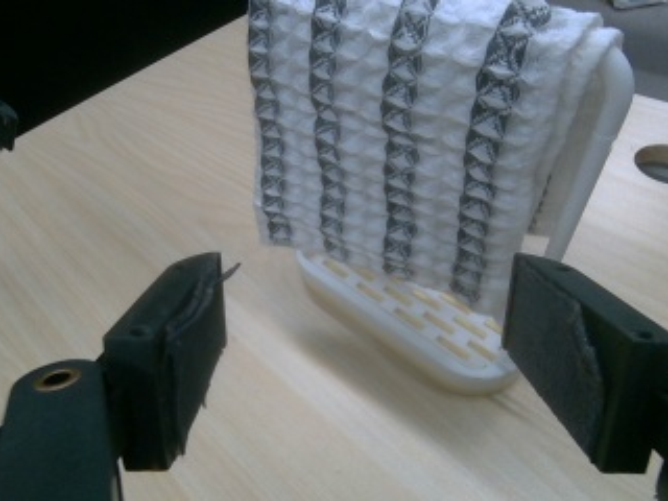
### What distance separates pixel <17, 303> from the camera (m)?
0.338

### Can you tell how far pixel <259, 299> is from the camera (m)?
0.317

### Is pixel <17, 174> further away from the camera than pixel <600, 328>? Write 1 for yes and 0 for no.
1

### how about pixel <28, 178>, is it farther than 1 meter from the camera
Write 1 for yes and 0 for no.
0

